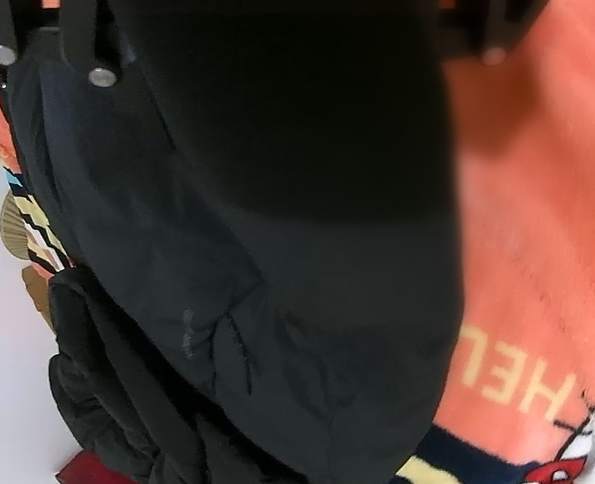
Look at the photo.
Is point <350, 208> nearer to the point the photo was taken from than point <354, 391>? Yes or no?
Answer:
Yes.
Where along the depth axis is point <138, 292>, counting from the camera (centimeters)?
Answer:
~18.4cm.
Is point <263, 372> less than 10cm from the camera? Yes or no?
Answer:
No.
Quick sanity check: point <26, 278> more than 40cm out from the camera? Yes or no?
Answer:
Yes.
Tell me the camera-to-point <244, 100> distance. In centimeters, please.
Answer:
~6.2cm.
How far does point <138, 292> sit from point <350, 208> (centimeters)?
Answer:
~15.2cm.
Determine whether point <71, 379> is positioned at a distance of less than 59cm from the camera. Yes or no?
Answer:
Yes.
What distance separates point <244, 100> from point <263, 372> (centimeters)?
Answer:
~13.3cm.
